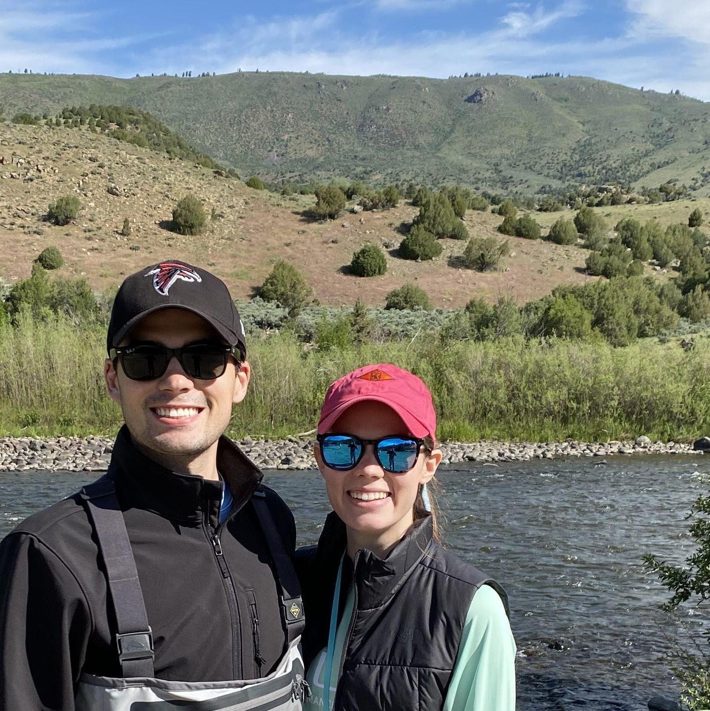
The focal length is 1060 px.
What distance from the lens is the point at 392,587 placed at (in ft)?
6.53

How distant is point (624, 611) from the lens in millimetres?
10582

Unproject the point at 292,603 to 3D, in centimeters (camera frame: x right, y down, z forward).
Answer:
(-12, 48, 203)

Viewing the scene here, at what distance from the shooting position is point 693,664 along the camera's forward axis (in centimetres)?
752

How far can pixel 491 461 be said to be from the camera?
20620mm

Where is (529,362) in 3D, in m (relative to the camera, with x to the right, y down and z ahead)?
(3.96, 0.17, 24.09)

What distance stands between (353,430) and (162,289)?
1.55ft

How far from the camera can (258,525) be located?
2.11 metres

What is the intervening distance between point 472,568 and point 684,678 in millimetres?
4913

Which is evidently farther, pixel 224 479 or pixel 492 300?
pixel 492 300

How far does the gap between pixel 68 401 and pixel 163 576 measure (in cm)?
2207

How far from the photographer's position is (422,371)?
24161mm

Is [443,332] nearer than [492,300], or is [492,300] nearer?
[443,332]

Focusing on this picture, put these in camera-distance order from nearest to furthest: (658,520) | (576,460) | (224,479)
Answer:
(224,479), (658,520), (576,460)

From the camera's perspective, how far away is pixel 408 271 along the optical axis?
140 feet

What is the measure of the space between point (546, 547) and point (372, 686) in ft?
38.5

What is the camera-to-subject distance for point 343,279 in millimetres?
41087

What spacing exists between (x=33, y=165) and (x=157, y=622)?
52064 mm

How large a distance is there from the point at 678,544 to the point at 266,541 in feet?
40.1

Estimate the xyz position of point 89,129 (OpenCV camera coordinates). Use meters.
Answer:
(-15.02, -12.76, 60.49)

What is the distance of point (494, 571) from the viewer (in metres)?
11.7

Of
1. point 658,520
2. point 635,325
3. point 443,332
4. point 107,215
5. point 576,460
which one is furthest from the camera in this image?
point 107,215

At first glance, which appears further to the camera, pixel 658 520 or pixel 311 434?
pixel 311 434
